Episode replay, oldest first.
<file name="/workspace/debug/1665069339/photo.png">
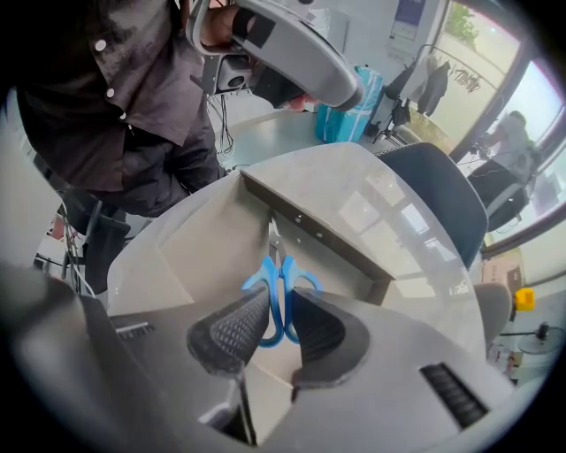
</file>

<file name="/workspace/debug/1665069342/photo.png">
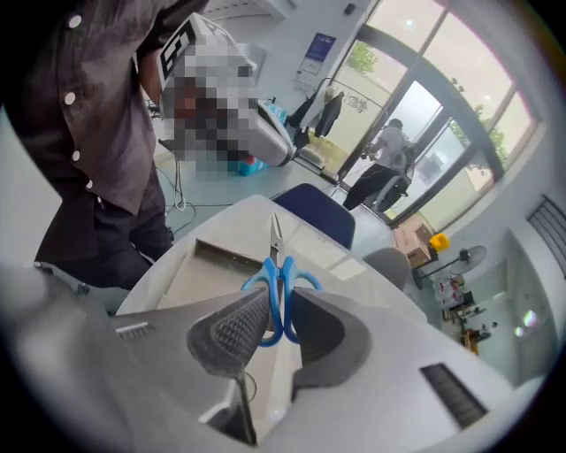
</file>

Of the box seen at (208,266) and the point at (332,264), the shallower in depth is the box seen at (208,266).
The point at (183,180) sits 1.33 meters from the camera.
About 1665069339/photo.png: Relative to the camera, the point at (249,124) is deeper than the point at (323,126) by 0.30 meters.
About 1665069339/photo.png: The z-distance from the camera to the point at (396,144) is 1.46 meters.
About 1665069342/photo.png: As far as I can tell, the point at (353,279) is 0.41 meters from the camera.
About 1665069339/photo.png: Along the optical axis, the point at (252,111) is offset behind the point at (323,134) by 0.28 meters.
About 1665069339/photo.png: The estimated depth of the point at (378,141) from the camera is 1.50 meters.
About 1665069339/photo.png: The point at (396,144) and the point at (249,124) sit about 2.22 meters from each other.
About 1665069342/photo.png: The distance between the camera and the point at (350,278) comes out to 0.40 meters.
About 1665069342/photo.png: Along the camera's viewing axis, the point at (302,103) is 1.58 meters out.
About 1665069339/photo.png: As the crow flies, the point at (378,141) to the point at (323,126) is 0.91 meters.
